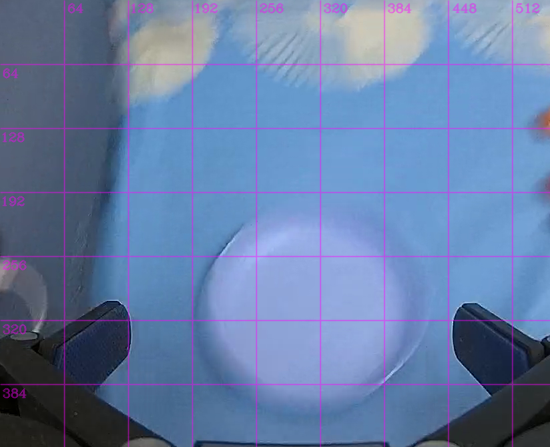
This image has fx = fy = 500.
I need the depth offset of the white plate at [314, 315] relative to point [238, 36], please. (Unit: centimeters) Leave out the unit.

-19.5

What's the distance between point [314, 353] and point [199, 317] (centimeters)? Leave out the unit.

11.5

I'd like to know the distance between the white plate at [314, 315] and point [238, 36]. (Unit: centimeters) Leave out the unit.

40.8

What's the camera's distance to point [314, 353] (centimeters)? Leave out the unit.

44.7

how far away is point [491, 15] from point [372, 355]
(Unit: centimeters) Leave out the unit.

53.0

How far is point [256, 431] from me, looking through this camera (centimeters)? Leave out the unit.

41.6

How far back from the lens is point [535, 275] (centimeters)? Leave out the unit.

46.1

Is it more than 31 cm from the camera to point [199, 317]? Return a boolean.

True

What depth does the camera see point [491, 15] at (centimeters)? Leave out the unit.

64.5

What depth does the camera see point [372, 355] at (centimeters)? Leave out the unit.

44.0

